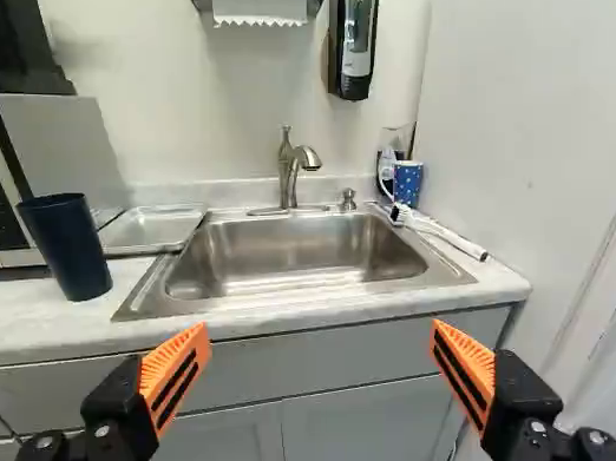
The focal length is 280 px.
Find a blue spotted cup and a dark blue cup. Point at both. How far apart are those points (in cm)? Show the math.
Blue spotted cup: pixel (407, 182), depth ≈ 77.7 cm
Dark blue cup: pixel (69, 248), depth ≈ 40.1 cm
Gap across the image ≈ 65.1 cm
Depth gap = 77.7 − 40.1 = 37.6 cm
Straight-line distance = √(gap across the image² + depth gap²) = √(65.1² + 37.6²) = 75.2 cm
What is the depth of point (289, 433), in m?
0.531
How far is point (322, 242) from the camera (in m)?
0.821
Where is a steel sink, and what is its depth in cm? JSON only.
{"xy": [296, 259], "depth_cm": 83.1}
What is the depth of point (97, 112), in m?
0.668
